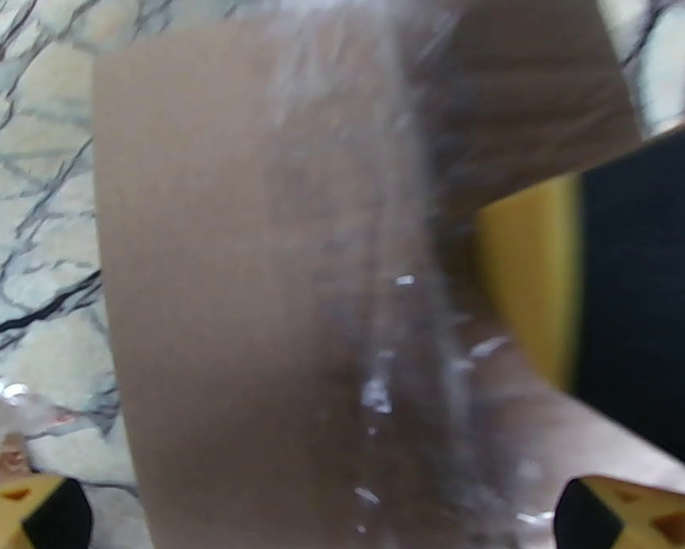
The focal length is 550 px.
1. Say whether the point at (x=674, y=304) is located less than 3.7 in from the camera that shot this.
yes
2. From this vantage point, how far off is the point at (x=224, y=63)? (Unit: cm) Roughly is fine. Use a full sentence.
In this image, the depth of the point at (x=224, y=63) is roughly 11 cm.
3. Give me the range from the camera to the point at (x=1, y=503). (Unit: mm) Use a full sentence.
From the lens, the point at (x=1, y=503) is about 72 mm away.
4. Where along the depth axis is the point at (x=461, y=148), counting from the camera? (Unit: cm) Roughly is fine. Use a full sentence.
Measured from the camera, the point at (x=461, y=148) is 12 cm away.
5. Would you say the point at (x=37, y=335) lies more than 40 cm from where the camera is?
no
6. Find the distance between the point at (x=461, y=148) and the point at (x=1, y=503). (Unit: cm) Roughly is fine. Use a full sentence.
The point at (x=461, y=148) and the point at (x=1, y=503) sit about 12 cm from each other.
